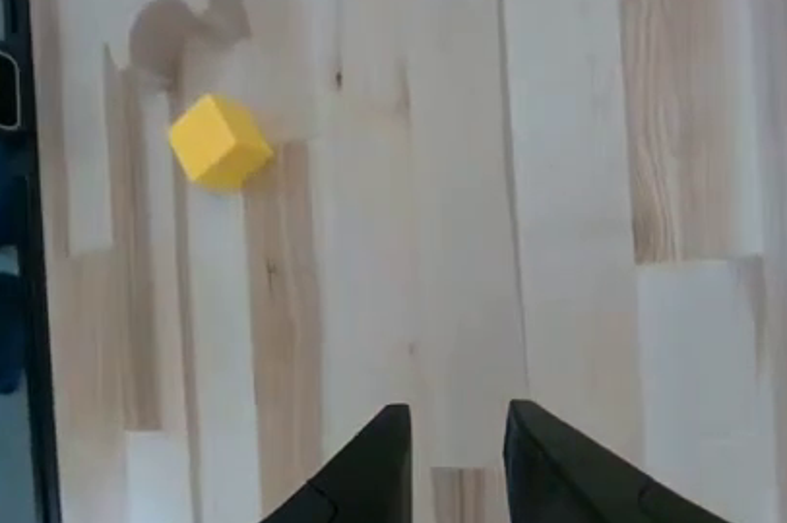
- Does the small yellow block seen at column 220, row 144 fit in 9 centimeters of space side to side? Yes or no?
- yes
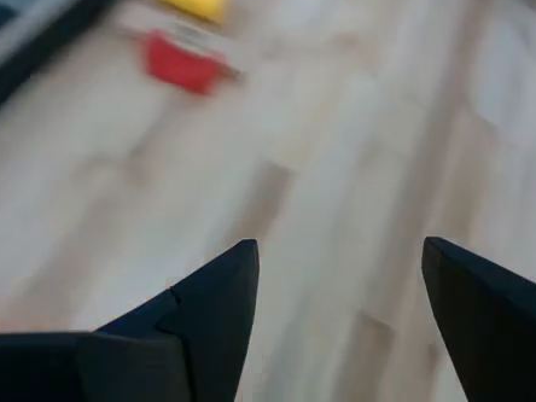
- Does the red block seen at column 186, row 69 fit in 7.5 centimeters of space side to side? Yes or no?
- yes
